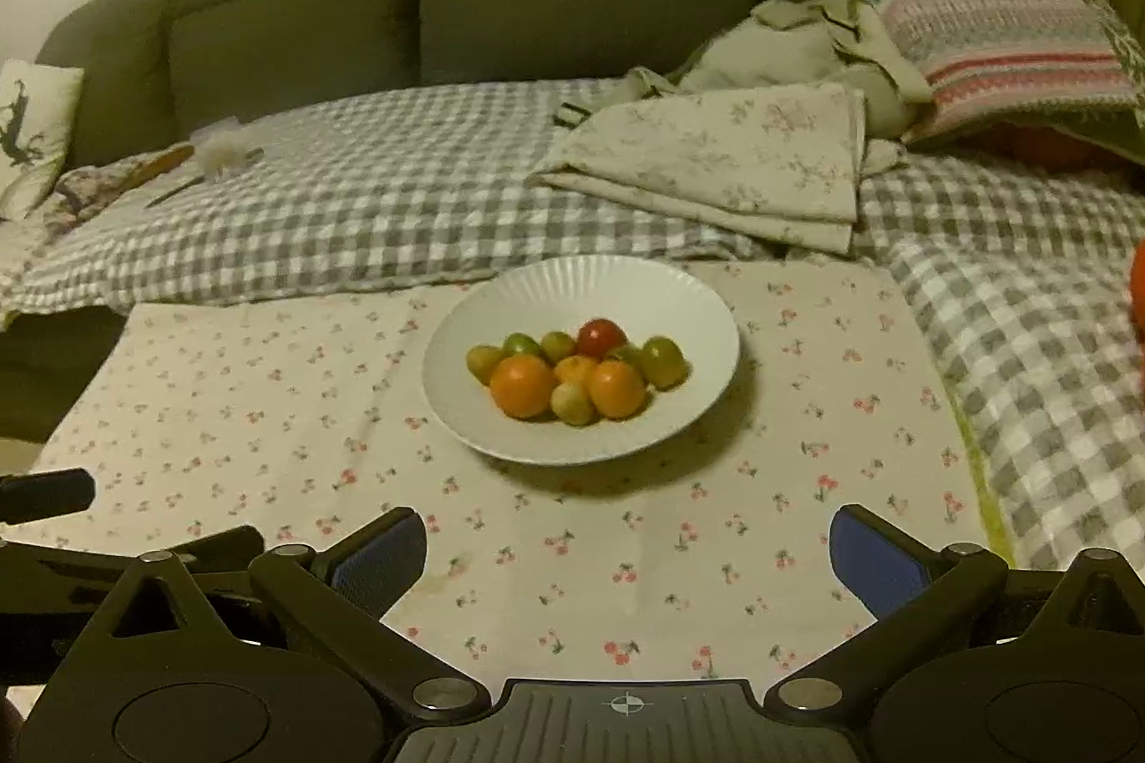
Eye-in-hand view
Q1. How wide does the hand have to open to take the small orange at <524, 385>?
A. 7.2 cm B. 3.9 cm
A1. B.

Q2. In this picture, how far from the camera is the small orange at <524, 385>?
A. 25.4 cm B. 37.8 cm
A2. B.

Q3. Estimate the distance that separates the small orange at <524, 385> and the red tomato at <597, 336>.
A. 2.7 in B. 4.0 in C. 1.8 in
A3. A.

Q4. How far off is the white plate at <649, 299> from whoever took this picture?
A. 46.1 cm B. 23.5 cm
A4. A.

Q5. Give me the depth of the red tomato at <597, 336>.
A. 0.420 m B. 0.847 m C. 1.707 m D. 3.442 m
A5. A.

